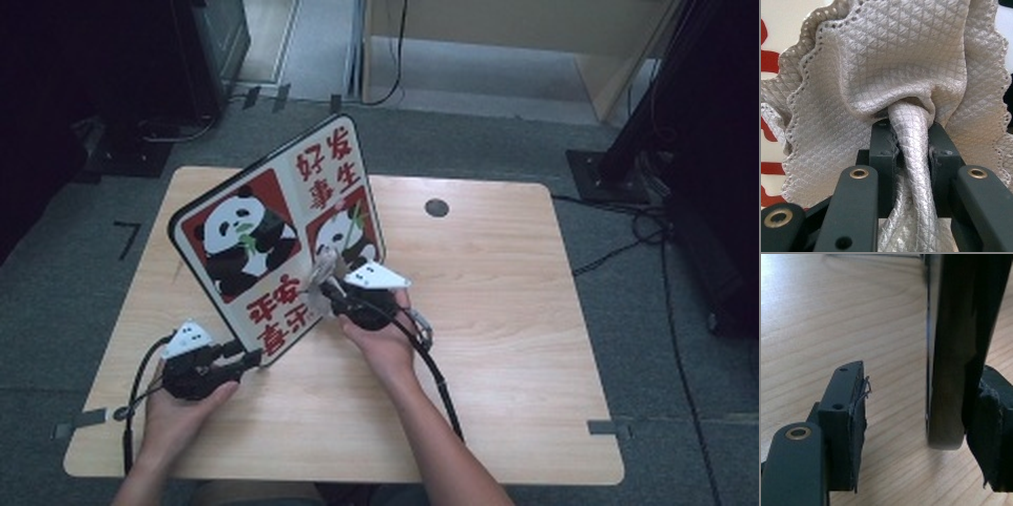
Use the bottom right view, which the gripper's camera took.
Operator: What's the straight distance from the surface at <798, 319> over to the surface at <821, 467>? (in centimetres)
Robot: Approximately 11.3 centimetres.
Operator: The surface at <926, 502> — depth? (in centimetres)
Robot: The camera is 11.5 centimetres from the surface at <926, 502>.
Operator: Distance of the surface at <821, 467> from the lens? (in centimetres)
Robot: 6.0 centimetres or so.
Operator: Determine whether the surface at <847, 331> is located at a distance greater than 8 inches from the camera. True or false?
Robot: false
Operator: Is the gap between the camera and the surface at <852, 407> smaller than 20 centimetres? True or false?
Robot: true
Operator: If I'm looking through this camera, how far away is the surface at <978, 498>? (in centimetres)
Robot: 12.2 centimetres.
